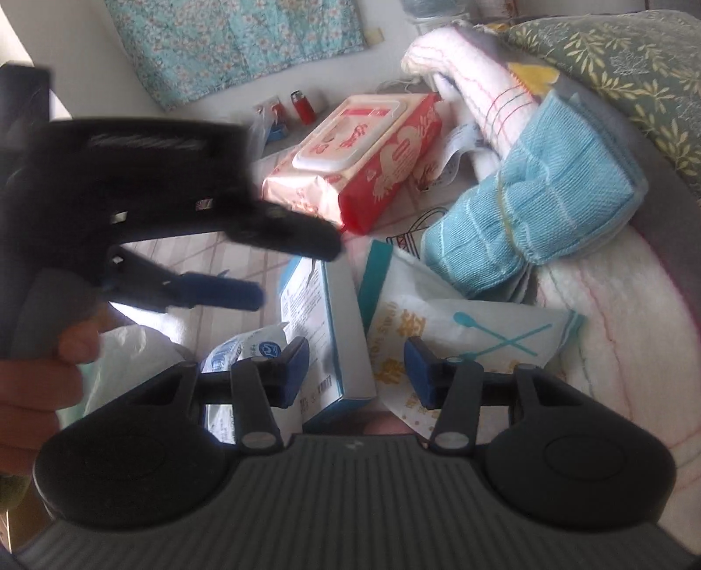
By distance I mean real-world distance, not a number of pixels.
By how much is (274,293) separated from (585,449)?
0.252m

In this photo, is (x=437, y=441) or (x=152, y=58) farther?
(x=152, y=58)

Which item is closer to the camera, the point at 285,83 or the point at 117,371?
the point at 117,371

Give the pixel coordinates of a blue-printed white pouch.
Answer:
(231, 350)

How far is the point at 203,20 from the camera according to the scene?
3.810 feet

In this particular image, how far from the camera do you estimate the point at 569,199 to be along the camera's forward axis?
12.0 centimetres

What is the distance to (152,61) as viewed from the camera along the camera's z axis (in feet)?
4.384

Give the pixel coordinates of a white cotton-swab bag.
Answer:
[460, 329]

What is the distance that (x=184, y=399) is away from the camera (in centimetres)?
6.7

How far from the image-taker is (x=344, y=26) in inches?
45.29

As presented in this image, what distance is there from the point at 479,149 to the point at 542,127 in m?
0.101

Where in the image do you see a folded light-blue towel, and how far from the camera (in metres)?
(534,205), 0.137 metres

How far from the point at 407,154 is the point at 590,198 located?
0.193 m

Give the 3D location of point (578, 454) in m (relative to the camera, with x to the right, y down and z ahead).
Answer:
(0.044, 0.035, 0.046)

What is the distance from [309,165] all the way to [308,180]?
20 mm

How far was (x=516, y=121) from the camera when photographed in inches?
6.36

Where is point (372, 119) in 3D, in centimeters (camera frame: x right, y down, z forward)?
(1.5, -15.1, 28.6)

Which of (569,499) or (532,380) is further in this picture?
(532,380)

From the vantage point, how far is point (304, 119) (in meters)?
1.569

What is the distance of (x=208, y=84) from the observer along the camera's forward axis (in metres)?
1.485
